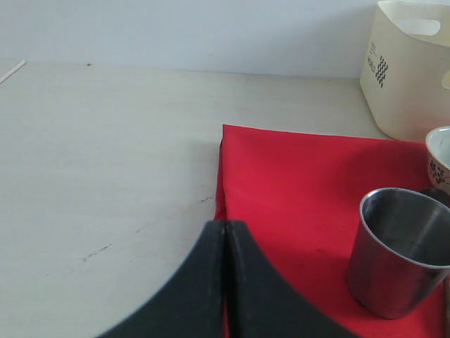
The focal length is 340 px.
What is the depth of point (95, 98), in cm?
54.9
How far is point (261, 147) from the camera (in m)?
0.42
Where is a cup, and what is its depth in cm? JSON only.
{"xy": [397, 254], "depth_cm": 23.1}
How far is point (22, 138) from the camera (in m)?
0.45
